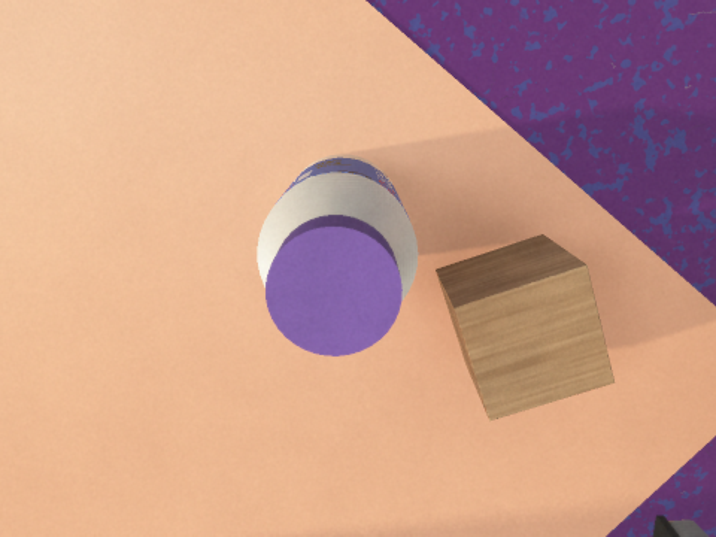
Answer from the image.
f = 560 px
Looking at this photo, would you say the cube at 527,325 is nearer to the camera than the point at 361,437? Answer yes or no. yes
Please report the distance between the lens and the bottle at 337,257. about 120 mm
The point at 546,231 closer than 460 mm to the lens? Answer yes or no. yes
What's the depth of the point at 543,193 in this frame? about 213 mm
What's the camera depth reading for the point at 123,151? about 208 mm
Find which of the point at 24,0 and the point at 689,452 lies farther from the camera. the point at 689,452
